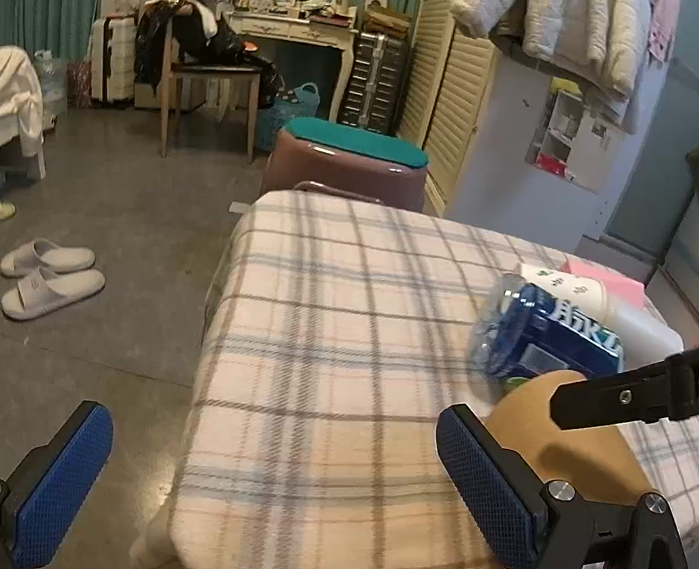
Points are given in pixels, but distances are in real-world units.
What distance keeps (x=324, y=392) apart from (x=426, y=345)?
0.307ft

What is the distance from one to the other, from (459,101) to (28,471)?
182.0 cm

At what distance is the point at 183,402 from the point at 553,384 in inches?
29.05

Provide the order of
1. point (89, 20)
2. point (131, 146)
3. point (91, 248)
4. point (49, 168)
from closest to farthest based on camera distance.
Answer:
1. point (91, 248)
2. point (49, 168)
3. point (131, 146)
4. point (89, 20)

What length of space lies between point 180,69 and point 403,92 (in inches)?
56.29

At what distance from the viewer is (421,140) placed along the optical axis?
6.519 ft

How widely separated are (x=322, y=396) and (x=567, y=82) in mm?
1445

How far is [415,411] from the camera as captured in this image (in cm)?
23.5

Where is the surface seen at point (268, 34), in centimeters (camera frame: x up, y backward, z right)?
(143.3, -191.4, -39.3)

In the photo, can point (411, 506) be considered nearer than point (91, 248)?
Yes

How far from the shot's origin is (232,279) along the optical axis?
0.290m

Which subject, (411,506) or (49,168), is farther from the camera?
(49,168)

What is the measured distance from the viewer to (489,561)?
163 mm

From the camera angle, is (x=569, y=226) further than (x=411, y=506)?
Yes

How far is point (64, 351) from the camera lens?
0.718m

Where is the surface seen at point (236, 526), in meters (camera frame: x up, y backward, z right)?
(-0.110, -0.151, -0.047)

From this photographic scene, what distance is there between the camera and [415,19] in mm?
2173

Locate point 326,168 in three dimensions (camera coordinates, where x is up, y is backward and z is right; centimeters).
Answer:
(22.2, -73.6, -3.8)

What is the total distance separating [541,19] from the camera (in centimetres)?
77.6

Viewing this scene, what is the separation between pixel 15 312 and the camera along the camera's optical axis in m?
0.713

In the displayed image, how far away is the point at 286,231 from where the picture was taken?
14.06 inches

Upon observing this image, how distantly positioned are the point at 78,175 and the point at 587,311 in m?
1.768

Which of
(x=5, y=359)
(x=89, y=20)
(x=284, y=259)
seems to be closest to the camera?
(x=284, y=259)
